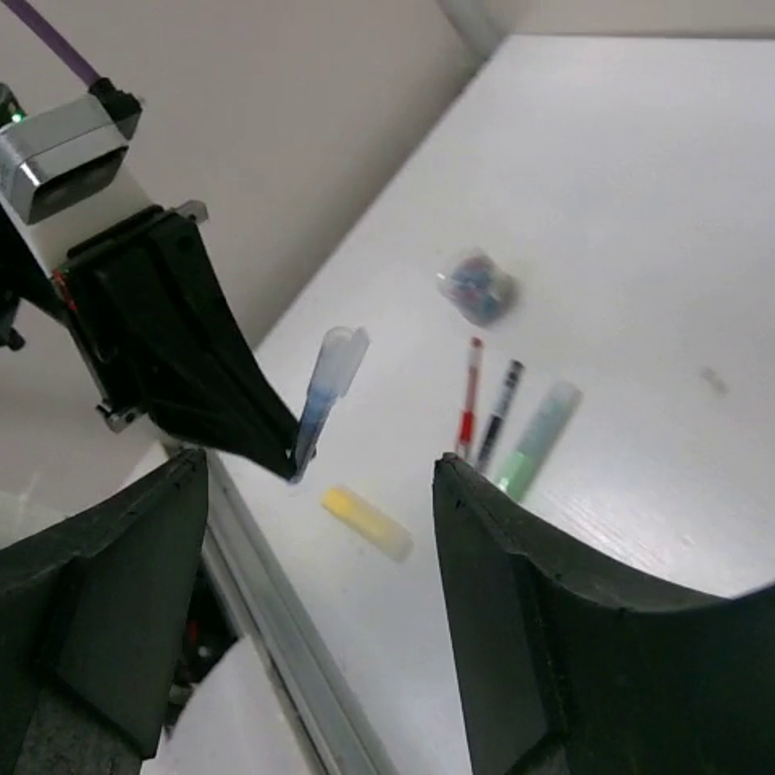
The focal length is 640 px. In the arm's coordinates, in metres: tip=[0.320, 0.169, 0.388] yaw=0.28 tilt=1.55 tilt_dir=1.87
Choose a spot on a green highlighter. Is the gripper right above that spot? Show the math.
Green highlighter: at (561, 402)
Going straight down, the gripper lands at: (719, 720)
Offset right in the picture ≈ -0.041 m
Offset up in the picture ≈ 0.247 m
Picture right, in the arm's axes = (cos(yaw), sin(yaw)) = (cos(0.28), sin(0.28)) = (0.961, 0.276)
Picture up, in the arm's axes = (-sin(yaw), cos(yaw)) = (-0.276, 0.961)
Move = offset right × picture right + offset up × picture up = -0.041 × (0.961, 0.276) + 0.247 × (-0.276, 0.961) = (-0.108, 0.226) m
Goal = tip + move = (0.320, 0.169) + (-0.108, 0.226) = (0.212, 0.395) m
Length of the move = √((-0.108)² + 0.226²) = 0.250 m
Lined up (within 0.02 m)? 0.250 ≥ 0.02, so no
